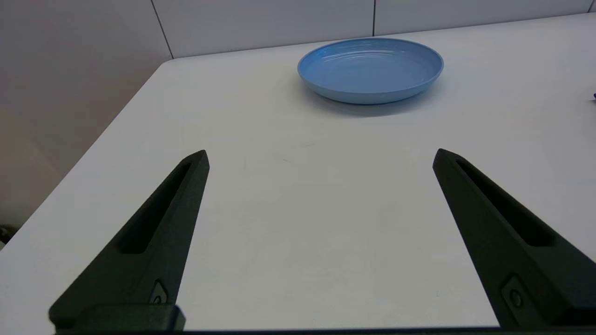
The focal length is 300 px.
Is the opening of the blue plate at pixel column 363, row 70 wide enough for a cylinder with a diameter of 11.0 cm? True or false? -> true
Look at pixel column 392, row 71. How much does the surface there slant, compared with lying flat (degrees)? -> 1
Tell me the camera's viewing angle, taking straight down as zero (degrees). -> 50
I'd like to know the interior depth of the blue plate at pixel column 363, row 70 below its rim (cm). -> 2.1
